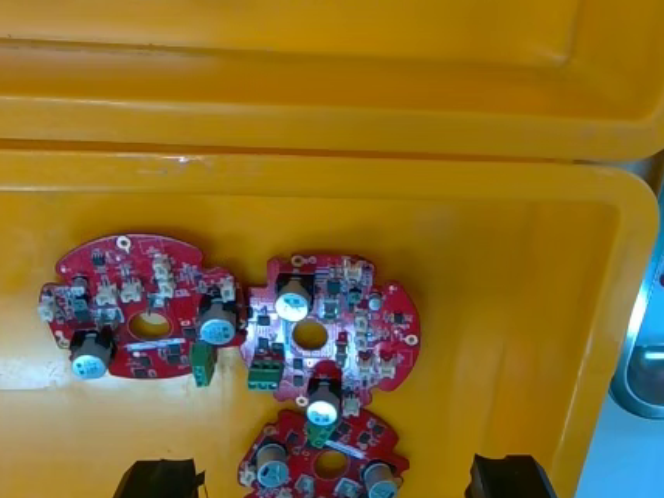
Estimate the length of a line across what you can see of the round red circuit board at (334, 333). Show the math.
Real size ≈ 8.5 cm
Opposite edges: (248, 320), (420, 347)
Apparent size = √((420 − 248)² + (347 − 320)²) = 174 px
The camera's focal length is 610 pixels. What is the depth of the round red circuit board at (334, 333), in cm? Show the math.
Distance from the camera = focal length × real size ÷ apparent size = 610 × 8.5 ÷ 174 = 29.8 cm
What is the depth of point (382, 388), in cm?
31.0
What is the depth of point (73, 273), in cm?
26.9
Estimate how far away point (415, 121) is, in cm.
20.4
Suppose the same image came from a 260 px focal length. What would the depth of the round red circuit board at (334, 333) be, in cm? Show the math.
Distance from the camera = focal length × real size ÷ apparent size = 260 × 8.5 ÷ 174 = 12.7 cm
